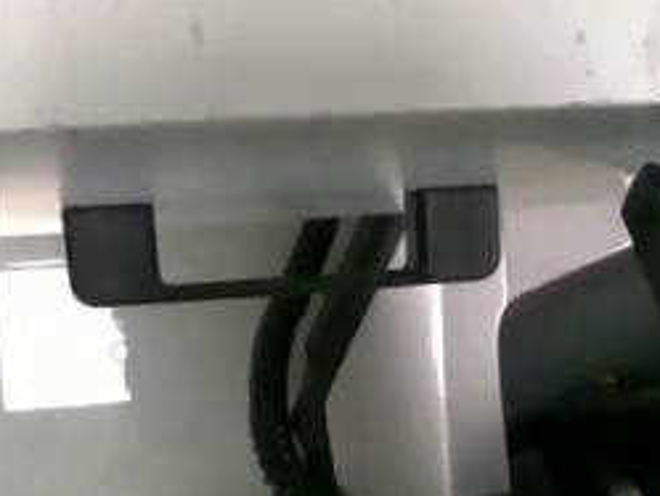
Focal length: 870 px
At what distance from the camera does the surface at (457, 340) appear? Measure in cm. Leave out the unit.
41.3
The surface at (515, 277): more than 70 centimeters from the lens or not? Answer yes or no.
No
Depth of the surface at (589, 391) from the viewer? Measure in cm. Leave out the unit.
44.8
